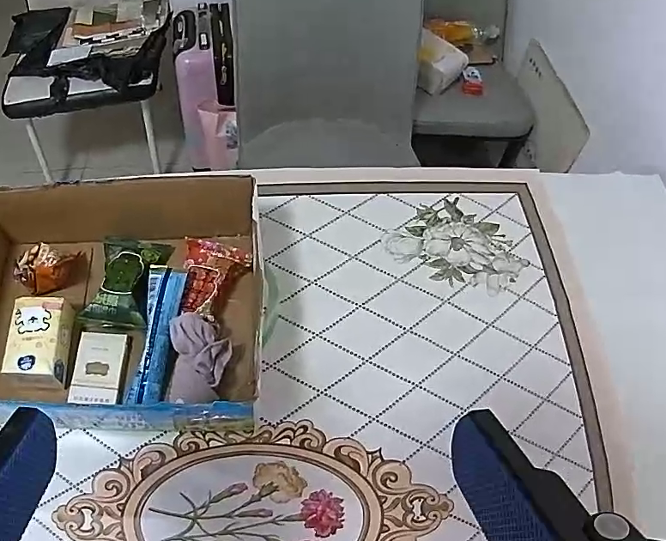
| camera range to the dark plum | can't see any dark plum |
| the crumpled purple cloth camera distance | 495 mm |
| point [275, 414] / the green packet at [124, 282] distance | 215 mm |
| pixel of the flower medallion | [252, 523] |
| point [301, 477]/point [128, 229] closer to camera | point [301, 477] |
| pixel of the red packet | [214, 270] |
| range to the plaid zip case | not visible |
